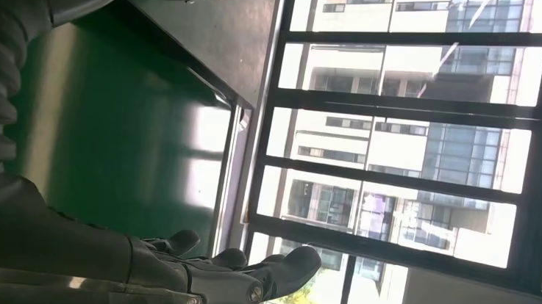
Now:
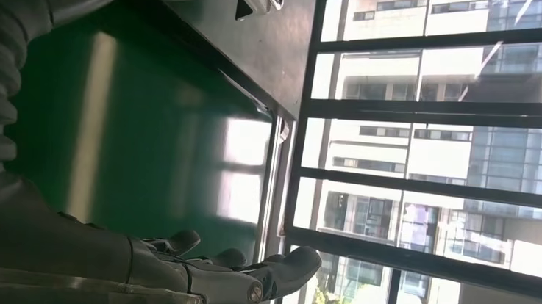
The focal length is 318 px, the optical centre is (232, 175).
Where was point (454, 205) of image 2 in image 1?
[409, 195]
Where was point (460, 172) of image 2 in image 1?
[415, 165]
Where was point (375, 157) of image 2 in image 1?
[339, 148]
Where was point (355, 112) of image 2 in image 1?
[320, 103]
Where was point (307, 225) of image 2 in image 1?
[271, 213]
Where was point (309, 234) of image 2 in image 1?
[273, 222]
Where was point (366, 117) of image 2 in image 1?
[330, 108]
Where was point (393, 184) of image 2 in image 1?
[354, 175]
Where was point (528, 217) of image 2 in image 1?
[471, 207]
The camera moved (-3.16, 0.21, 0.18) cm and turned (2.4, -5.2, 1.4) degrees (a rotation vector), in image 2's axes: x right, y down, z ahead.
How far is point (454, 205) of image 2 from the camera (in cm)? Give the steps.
Same point in image 1: (409, 195)
Lens distortion: small
With the camera's turn undone = (409, 195) rotated by (-2.4, 5.2, -1.4) degrees = (450, 205)
Disparity in x = 450 - 454 = -4 px, too small to triangulate
Depth by eye ≈ 195.5 cm
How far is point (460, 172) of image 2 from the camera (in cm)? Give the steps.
Same point in image 1: (415, 165)
Lens distortion: small
With the camera's turn undone = (415, 165) rotated by (-2.4, 5.2, -1.4) degrees = (455, 173)
Disparity in x = 455 - 460 = -5 px, too small to triangulate
Depth by eye ≈ 196.6 cm
